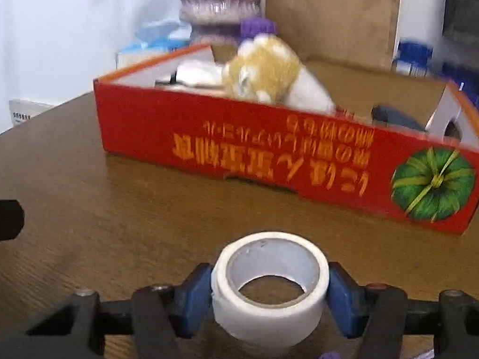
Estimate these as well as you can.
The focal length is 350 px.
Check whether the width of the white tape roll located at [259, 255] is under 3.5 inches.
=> Yep.
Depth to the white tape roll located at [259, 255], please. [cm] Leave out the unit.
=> 15.1
